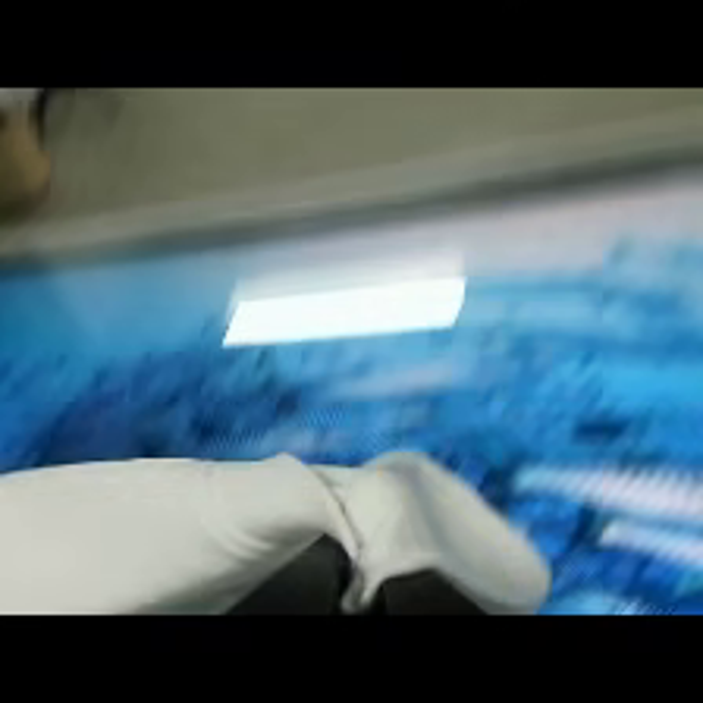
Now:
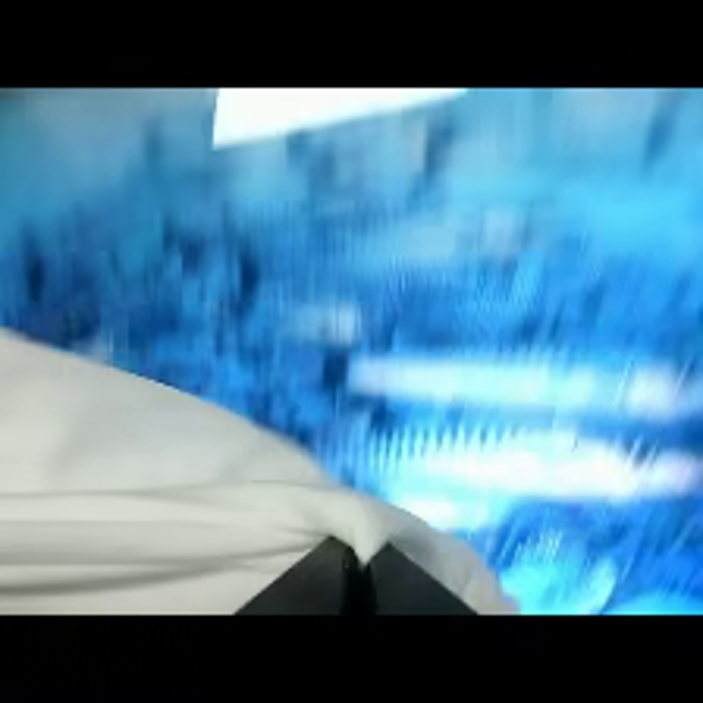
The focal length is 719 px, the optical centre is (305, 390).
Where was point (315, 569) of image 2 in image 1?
on the gripper
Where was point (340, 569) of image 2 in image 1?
on the gripper
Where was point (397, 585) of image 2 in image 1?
on the gripper
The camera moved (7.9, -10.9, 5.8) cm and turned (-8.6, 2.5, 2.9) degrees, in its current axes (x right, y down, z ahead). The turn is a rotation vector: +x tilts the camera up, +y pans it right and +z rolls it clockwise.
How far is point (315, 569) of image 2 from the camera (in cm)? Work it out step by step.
Match in image 1: it moves with the camera, so can't triangulate
Depth by eye ≈ 13.5 cm
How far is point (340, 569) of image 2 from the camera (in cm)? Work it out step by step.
Match in image 1: it moves with the camera, so can't triangulate
Depth by eye ≈ 13.9 cm
